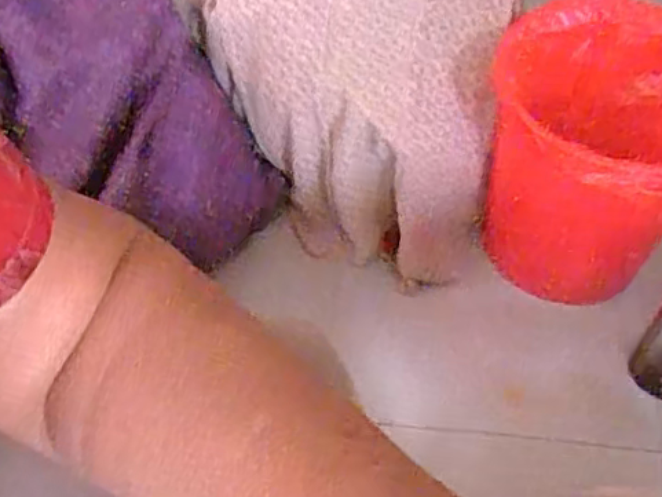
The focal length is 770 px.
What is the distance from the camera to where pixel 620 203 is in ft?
2.88

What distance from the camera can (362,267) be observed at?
964 mm

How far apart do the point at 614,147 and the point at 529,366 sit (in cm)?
26.4

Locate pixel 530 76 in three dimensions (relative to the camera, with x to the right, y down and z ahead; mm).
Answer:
(219, -189, 855)

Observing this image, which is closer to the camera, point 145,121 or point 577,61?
point 577,61

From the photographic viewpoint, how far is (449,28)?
0.85 metres

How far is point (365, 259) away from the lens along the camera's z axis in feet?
3.15

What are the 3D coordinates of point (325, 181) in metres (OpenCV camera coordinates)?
(-0.007, -0.083, 0.949)

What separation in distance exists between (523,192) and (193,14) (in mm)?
440

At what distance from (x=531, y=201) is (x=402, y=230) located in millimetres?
152

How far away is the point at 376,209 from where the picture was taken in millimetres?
922

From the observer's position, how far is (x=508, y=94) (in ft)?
2.80

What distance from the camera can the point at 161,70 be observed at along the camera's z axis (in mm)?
903

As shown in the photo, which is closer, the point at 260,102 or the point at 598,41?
the point at 598,41

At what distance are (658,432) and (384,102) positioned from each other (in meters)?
0.46

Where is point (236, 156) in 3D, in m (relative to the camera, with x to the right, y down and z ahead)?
(-0.122, -0.118, 0.983)

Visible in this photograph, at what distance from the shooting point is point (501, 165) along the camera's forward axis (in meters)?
0.88

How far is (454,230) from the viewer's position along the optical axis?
3.015ft

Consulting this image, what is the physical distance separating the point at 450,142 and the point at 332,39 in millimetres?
173

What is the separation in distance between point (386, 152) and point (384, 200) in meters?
0.07
